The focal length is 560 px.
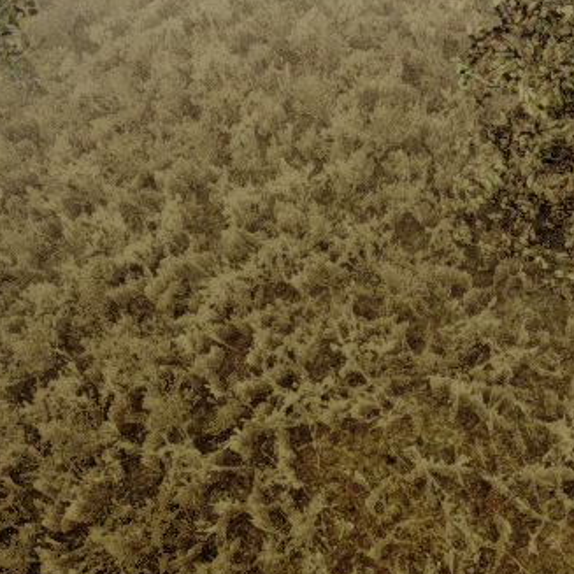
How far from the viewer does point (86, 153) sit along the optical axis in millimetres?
6880

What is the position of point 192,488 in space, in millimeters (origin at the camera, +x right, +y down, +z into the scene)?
(-779, 1622, 4995)

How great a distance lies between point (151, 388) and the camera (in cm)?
552

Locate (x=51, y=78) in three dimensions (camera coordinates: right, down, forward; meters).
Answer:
(-3.63, -3.26, 8.38)

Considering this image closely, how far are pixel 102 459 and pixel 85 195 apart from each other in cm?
310

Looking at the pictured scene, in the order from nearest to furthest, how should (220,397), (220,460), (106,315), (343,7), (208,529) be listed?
(208,529) → (220,460) → (220,397) → (106,315) → (343,7)

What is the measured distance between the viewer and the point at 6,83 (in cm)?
875

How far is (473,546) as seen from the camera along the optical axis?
3.96 m

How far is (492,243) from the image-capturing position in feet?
15.8

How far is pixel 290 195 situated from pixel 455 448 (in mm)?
2932

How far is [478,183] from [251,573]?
363 centimetres

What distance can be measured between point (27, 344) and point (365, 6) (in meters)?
5.82

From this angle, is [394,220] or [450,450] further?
[394,220]

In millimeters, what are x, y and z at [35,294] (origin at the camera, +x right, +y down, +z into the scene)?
(-2761, 28, 6352)

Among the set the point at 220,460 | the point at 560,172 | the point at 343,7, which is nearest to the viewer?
the point at 560,172

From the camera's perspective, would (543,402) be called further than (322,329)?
No

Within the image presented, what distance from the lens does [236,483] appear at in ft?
16.8

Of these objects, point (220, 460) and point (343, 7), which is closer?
point (220, 460)

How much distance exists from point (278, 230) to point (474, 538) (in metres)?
3.23

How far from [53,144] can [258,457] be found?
5236 mm

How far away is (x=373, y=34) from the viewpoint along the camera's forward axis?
6.96 meters

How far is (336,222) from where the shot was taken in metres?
5.54

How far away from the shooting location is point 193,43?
7055mm
